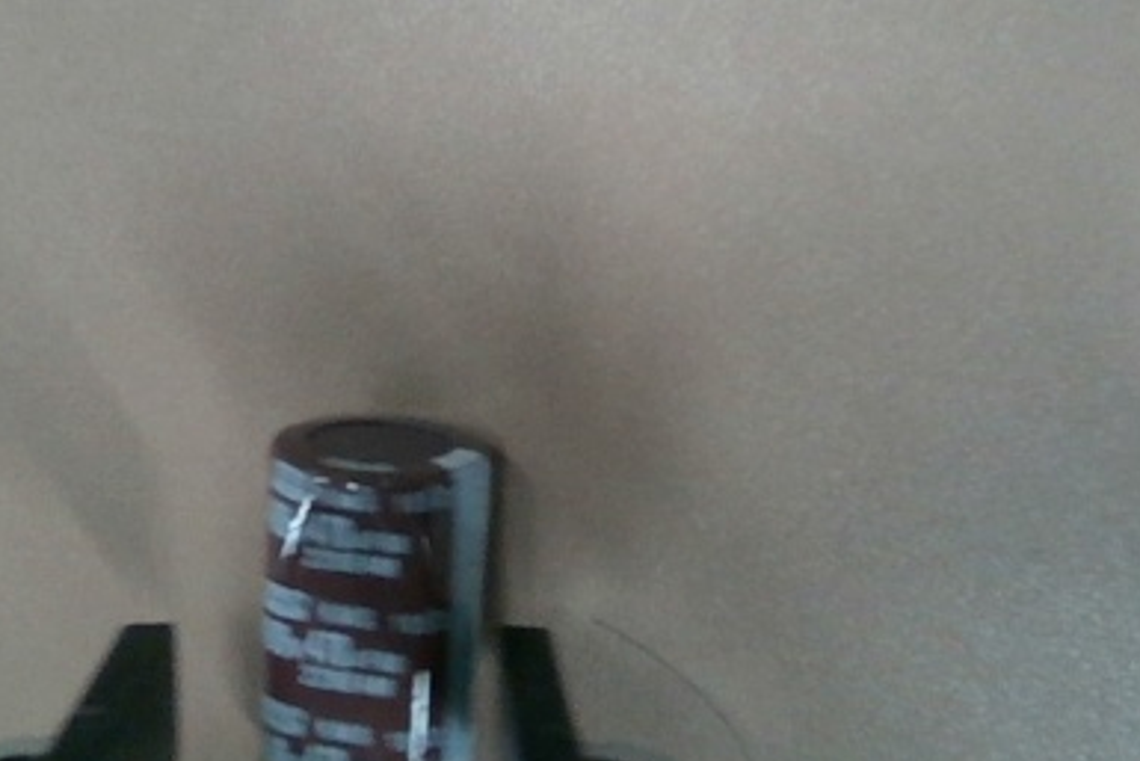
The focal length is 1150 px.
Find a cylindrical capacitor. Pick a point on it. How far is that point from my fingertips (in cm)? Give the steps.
Where the fingertips would meet: pixel (331, 727), depth ≈ 16.4 cm
Cylindrical capacitor: pixel (368, 658), depth ≈ 14.6 cm
Forward = object depth − fingertip depth = 14.6 − 16.4 = -1.8 cm
Right of the fingertips ≈ 0.6 cm
Down from the fingertips ≈ -1.6 cm
Straight-line distance = √(forward² + right² + down²) = √((-1.8)² + 0.6² + (-1.6)²) = 2.5 cm
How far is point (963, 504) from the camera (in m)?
0.15
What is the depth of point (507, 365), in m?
0.16
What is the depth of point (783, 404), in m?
0.16
